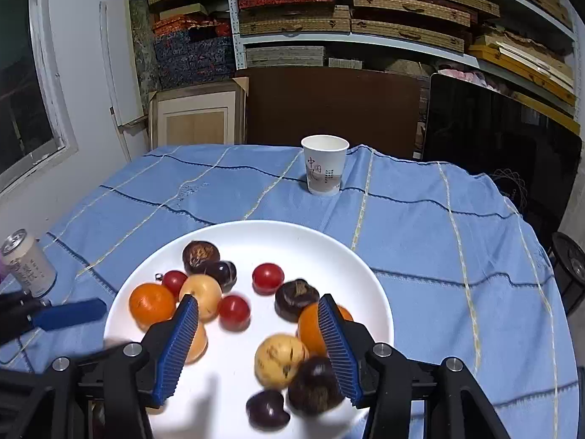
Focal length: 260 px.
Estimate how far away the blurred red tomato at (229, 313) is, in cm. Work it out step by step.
Real size ≈ 2.8 cm
Opposite edges: (218, 313), (250, 313)
Size in pixels = 250 - 218 = 32 px
Depth = focal length × real size / size in pixels = 260 × 2.8 / 32 = 22.8 cm
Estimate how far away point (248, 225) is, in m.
0.304
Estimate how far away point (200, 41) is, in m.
1.158
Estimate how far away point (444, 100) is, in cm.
75.4
